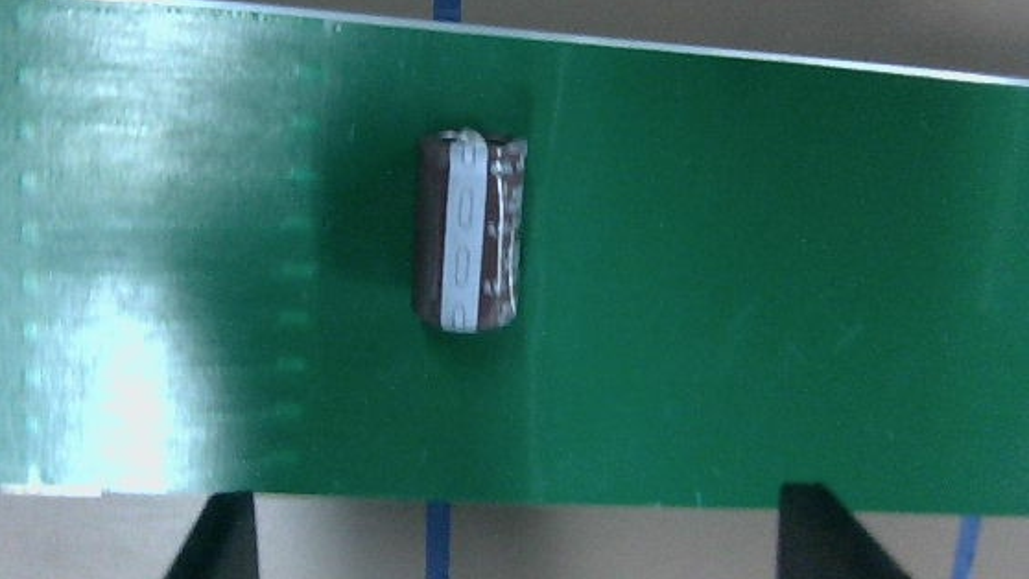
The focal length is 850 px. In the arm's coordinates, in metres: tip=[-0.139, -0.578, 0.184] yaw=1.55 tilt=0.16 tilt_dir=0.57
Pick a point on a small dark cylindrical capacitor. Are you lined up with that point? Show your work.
Small dark cylindrical capacitor: at (469, 170)
Going straight down, the gripper lands at: (463, 340)
Offset right in the picture ≈ 0.002 m
Offset up in the picture ≈ 0.049 m
Picture right, in the arm's axes = (cos(yaw), sin(yaw)) = (cos(1.55), sin(1.55)) = (0.021, 1.000)
Picture up, in the arm's axes = (-sin(yaw), cos(yaw)) = (-1.000, 0.021)
Move = offset right × picture right + offset up × picture up = 0.002 × (0.021, 1.000) + 0.049 × (-1.000, 0.021) = (-0.049, 0.003) m
New position = tip + move = (-0.139, -0.578) + (-0.049, 0.003) = (-0.188, -0.575) m
Distance to move = √((-0.049)² + 0.003²) = 0.049 m
Lined up (within 0.02 m)? 0.049 ≥ 0.02, so no
